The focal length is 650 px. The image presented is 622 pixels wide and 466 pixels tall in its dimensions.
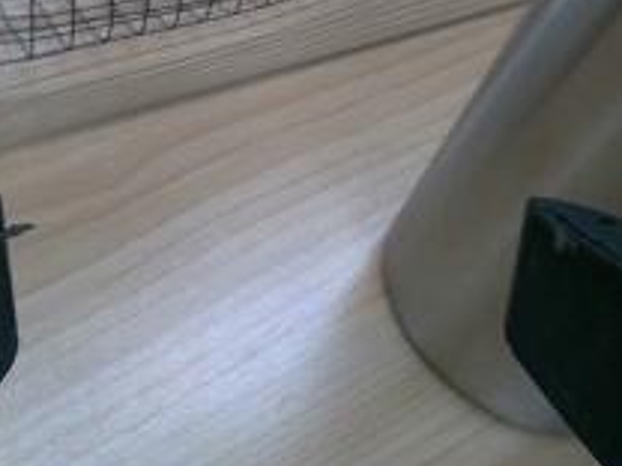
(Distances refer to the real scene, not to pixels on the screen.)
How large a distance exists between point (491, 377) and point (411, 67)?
0.137m

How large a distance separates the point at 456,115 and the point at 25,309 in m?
0.167

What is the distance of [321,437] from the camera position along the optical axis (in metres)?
0.159

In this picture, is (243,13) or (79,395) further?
(243,13)

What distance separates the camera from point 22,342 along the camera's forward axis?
151mm

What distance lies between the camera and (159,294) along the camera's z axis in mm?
170

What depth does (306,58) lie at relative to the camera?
0.245 meters

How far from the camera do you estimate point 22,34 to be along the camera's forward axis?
0.699 feet

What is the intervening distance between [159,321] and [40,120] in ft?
0.259

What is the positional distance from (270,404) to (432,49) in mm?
170

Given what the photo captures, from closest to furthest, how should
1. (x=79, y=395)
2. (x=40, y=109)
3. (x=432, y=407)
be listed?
(x=79, y=395) < (x=432, y=407) < (x=40, y=109)

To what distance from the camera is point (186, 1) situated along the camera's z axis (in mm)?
247

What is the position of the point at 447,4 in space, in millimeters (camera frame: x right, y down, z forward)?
(58, -99, 292)

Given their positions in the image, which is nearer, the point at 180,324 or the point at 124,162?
the point at 180,324

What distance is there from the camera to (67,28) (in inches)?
8.70

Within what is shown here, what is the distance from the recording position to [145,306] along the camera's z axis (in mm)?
167

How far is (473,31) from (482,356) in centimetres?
17.0

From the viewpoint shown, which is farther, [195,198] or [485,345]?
[195,198]

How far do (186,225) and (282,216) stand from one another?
0.030 meters

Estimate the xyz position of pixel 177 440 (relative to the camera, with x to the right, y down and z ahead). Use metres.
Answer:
(-0.031, 0.049, 0.149)

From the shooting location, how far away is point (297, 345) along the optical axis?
0.173 meters

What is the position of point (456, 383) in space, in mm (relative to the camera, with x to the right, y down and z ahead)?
(37, 39, 174)

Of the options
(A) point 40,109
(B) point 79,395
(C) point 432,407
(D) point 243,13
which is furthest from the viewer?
(D) point 243,13
